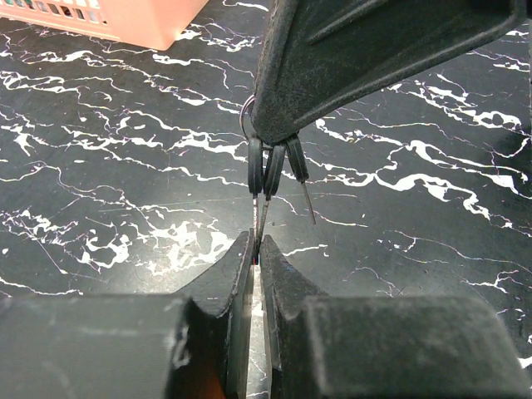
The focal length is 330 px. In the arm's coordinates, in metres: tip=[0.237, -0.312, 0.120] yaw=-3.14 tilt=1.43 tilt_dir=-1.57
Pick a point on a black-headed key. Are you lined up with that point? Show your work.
Black-headed key: pixel (296, 157)
Going straight down, the gripper lands at: (261, 305)
Gap right in the picture ≈ 0.016 m
Gap up in the picture ≈ 0.015 m
Picture right, in the arm's axes = (cos(yaw), sin(yaw)) = (cos(-3.14), sin(-3.14)) = (-1.000, -0.002)
Picture up, in the arm's axes = (-sin(yaw), cos(yaw)) = (0.002, -1.000)
Move = gap right × picture right + gap up × picture up = 0.016 × (-1.000, -0.002) + 0.015 × (0.002, -1.000) = (-0.016, -0.015) m
Goal = tip + move = (0.237, -0.312) + (-0.016, -0.015) = (0.221, -0.327) m
Length of the move = √((-0.016)² + (-0.015)²) = 0.022 m
Lined up (within 0.02 m)? 0.022 ≥ 0.02, so no
